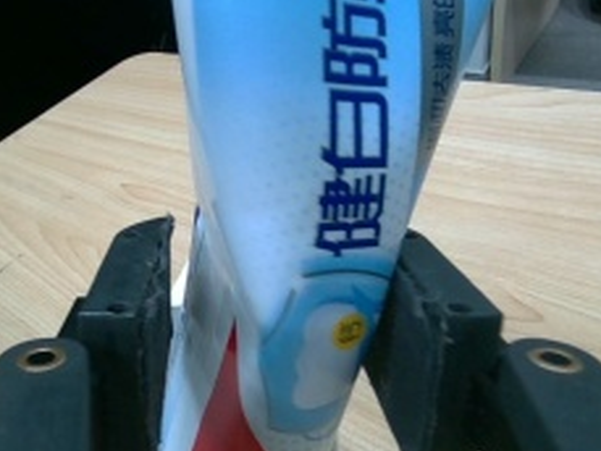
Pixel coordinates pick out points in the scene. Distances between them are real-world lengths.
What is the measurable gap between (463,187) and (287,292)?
258mm

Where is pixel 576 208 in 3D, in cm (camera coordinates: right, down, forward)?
(12.9, -0.8, 29.2)

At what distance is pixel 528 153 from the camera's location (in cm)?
33.2

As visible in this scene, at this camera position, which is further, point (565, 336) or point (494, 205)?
point (494, 205)

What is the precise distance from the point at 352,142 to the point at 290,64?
0.041 ft

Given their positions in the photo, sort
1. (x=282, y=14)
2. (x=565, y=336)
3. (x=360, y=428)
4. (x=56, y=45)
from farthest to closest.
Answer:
(x=56, y=45), (x=565, y=336), (x=360, y=428), (x=282, y=14)

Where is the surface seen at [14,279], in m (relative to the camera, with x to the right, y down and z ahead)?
(-0.166, 0.031, 0.312)

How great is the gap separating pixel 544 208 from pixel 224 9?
26.4cm

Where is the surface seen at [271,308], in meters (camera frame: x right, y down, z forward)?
(-0.004, 0.011, 0.077)

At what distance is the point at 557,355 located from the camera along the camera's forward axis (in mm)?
74

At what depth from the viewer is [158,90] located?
18.83 inches

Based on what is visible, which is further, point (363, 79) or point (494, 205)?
point (494, 205)

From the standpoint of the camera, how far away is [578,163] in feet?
1.04

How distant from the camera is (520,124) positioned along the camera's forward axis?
35.3 centimetres

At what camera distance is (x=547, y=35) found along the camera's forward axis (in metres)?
1.69

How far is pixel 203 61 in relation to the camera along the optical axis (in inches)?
2.61

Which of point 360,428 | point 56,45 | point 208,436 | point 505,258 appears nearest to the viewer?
point 208,436

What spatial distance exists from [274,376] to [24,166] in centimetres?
39.6

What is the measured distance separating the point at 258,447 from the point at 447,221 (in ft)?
0.74

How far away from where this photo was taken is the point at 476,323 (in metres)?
0.07

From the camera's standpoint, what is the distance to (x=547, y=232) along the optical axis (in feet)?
0.93

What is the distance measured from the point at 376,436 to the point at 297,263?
0.518 feet

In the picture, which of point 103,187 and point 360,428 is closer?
point 360,428
